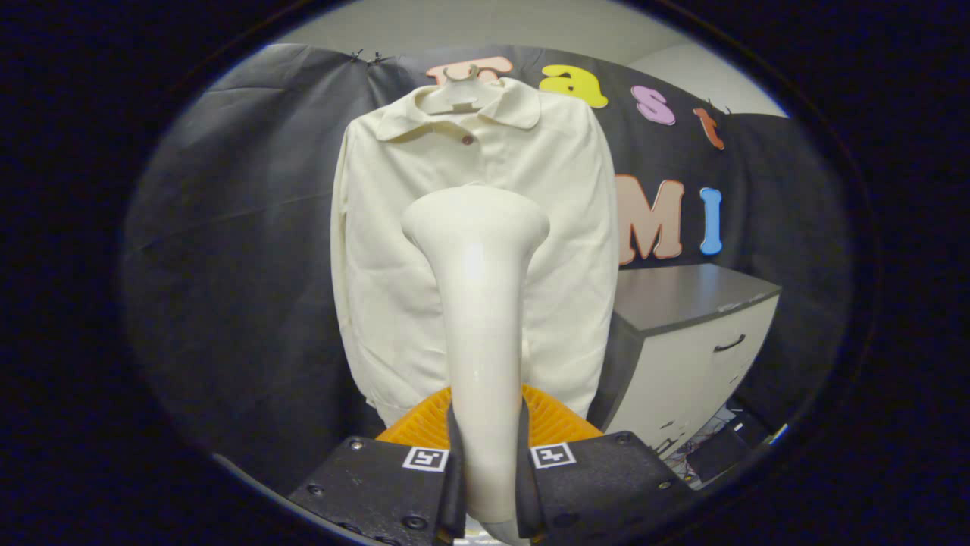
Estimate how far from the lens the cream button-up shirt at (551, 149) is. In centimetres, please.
approximately 26.1 centimeters
